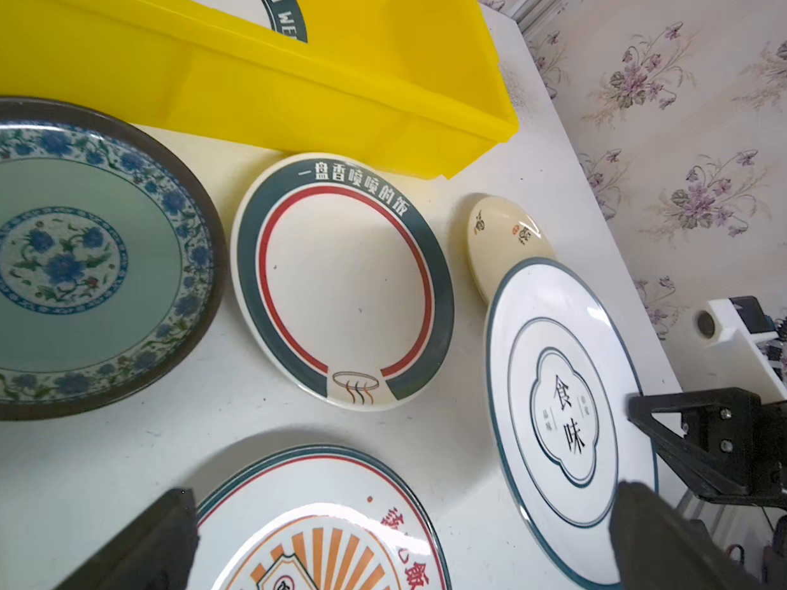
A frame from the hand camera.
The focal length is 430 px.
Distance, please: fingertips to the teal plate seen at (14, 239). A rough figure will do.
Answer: approx 222 millimeters
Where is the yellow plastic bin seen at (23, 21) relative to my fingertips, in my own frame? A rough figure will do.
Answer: Move the gripper 160 millimeters left, 93 millimeters up and 145 millimeters forward.
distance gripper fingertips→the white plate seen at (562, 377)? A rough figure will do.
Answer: The gap is 211 millimeters.
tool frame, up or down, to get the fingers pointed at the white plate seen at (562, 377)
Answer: To aim directly at the white plate seen at (562, 377), the end effector must shift, in its own frame, down.
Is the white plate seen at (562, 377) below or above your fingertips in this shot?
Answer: In the shot, the white plate seen at (562, 377) is above the fingertips.
